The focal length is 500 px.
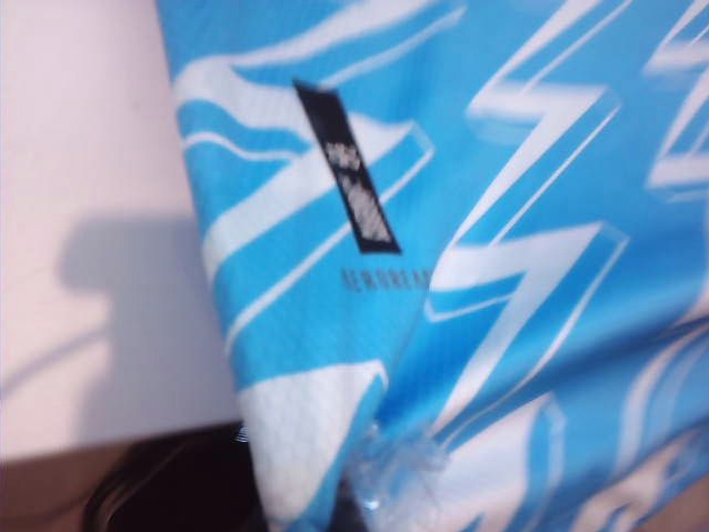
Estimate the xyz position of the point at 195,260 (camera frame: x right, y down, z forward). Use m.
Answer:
(-0.057, -0.002, 0.181)

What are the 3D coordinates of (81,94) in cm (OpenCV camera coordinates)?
(-9.0, -5.6, 16.9)

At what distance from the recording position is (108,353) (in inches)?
6.54

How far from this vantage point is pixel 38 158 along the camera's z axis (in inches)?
6.41

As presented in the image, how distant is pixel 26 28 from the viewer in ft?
0.54

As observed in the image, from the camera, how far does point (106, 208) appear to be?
6.66 inches

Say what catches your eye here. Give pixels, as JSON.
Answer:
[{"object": "soccer jersey", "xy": [521, 279]}]

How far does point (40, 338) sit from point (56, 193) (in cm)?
4.6

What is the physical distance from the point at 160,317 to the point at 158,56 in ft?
0.30

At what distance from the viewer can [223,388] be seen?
18.2 cm

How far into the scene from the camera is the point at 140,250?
173 millimetres

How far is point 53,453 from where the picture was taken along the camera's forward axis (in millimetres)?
158

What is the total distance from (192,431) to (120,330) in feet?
0.14

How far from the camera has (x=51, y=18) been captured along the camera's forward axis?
0.17m
